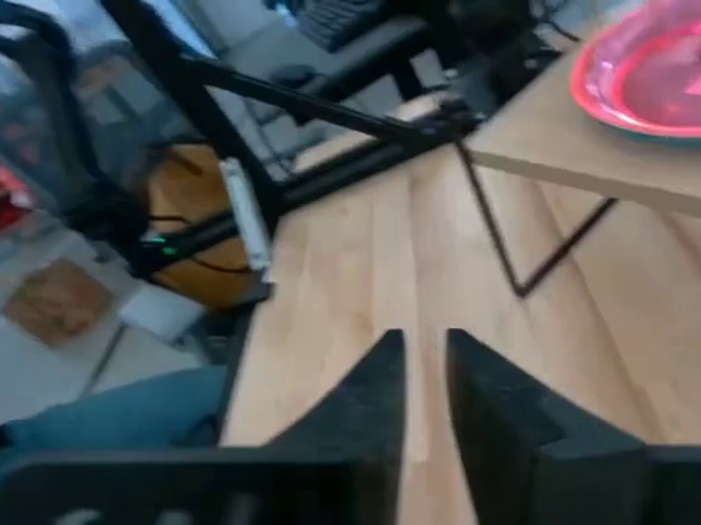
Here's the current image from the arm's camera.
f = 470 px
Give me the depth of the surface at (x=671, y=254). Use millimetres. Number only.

333

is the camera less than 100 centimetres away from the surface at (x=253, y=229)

yes

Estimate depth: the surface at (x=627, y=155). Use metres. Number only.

0.213

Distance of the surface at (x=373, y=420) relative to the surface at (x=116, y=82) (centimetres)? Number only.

302.5

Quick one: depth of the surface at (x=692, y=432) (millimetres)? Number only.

247

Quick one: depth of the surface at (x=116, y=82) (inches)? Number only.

103.5

